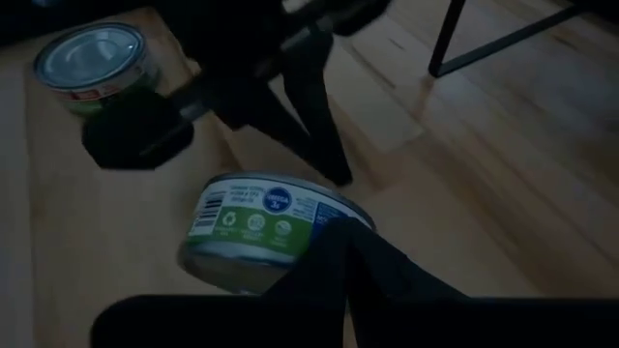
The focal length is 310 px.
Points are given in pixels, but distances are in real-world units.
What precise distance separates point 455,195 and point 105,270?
0.227 m

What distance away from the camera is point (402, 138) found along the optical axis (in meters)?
0.239

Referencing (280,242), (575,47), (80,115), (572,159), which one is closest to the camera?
(280,242)

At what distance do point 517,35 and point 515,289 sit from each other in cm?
25.5

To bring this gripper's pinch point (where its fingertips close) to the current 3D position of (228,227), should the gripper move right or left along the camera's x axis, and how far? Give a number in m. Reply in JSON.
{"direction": "left", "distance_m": 0.039}

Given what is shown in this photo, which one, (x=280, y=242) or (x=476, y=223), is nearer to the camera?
(x=280, y=242)

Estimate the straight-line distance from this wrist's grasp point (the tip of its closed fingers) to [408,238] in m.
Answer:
0.101

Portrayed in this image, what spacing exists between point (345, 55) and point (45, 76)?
249 millimetres

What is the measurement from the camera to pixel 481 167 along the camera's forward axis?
22.1cm

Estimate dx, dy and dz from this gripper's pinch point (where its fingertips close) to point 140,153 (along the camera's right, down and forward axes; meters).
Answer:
(-0.096, -0.030, 0.046)

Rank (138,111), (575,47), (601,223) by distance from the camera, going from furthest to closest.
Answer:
(575,47) → (601,223) → (138,111)

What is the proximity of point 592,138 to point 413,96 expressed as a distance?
13.4cm

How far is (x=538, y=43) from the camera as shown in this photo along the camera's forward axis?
0.296m

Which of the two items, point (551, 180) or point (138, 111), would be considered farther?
point (551, 180)

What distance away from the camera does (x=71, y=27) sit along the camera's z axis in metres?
0.347

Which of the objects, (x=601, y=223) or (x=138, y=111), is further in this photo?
(x=601, y=223)

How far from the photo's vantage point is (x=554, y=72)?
0.895 ft

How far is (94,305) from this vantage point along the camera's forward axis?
17.9 centimetres

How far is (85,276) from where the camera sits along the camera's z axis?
0.618ft

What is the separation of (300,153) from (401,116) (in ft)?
0.377

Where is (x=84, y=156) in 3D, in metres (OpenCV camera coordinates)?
(-0.178, -0.016, 0.242)

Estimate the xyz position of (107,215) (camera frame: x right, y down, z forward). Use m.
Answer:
(-0.139, 0.027, 0.212)

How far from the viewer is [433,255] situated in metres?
0.188

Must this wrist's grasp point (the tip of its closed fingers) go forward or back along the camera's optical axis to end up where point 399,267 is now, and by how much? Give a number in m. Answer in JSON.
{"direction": "back", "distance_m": 0.041}

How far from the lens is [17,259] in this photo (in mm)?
197

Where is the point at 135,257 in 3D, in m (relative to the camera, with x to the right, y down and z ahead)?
(-0.110, 0.051, 0.194)

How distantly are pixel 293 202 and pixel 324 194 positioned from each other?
0.038ft
